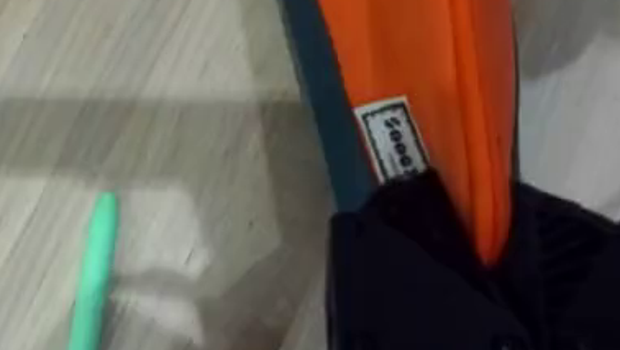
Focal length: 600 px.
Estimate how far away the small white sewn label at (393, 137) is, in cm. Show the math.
True size ≈ 1.6 cm
Endpoints: (368, 147), (418, 129)
Apparent size = √((418 - 368)² + (147 - 129)²) = 53 px
Distance from the camera = focal length × true size / apparent size = 600 × 1.6 / 53 = 18.1 cm
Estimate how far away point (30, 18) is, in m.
0.221
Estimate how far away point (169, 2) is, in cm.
23.4
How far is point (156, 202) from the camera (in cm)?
22.7
